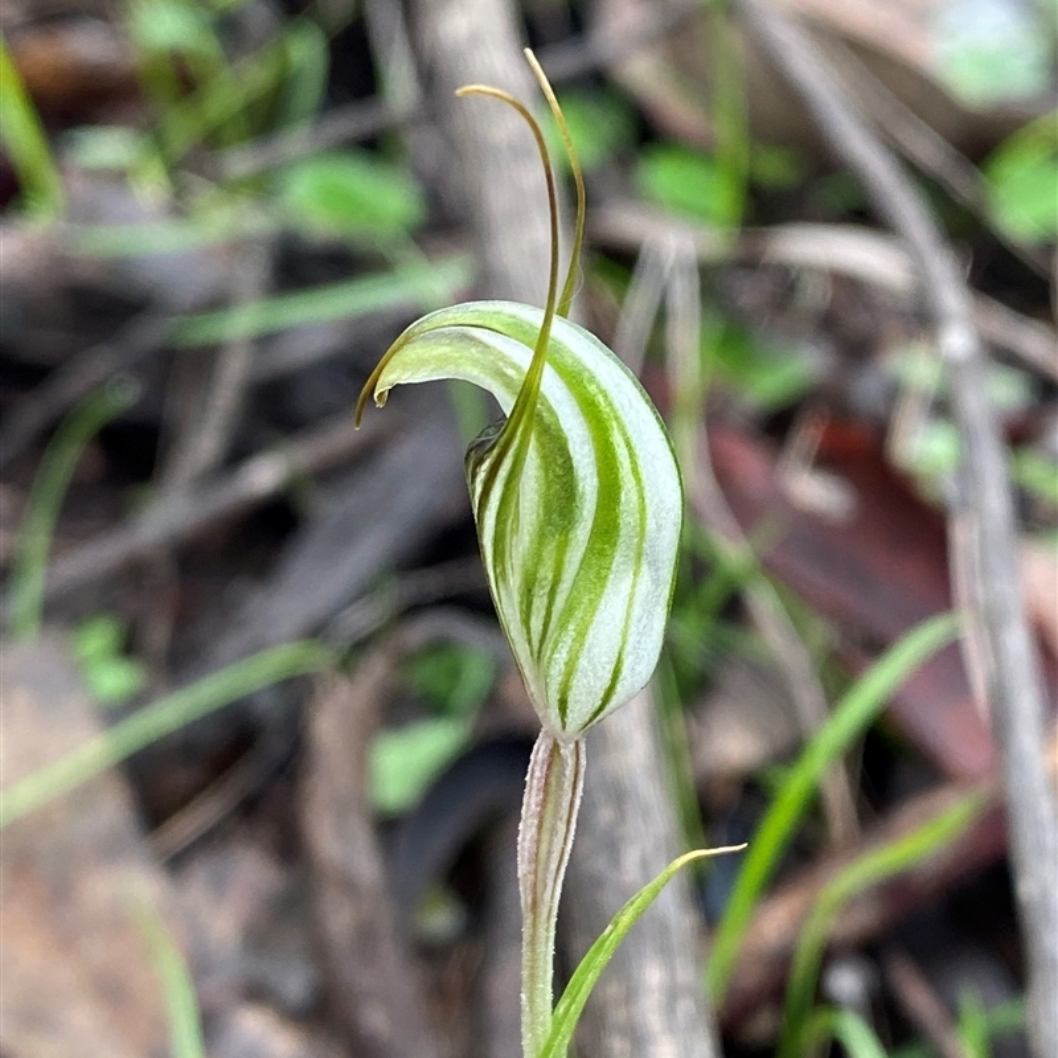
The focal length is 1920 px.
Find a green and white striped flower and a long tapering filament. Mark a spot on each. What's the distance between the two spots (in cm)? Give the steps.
Green and white striped flower: pixel (558, 488), depth ~ 10.3 cm
Long tapering filament: pixel (577, 183), depth ~ 10.1 cm
Difference in the image plane ~ 1.6 cm
Depth difference = 10.3 - 10.1 = 0.2 cm
Straight-line distance = sqrt(difference in the image plane**2 + depth difference**2) = sqrt(1.6**2 + 0.2**2) = 1.6 cm
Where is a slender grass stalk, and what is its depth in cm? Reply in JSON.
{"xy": [810, 778], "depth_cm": 15.7}
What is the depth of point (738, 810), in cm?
19.9
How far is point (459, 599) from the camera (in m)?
0.222
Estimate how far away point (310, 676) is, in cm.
21.4
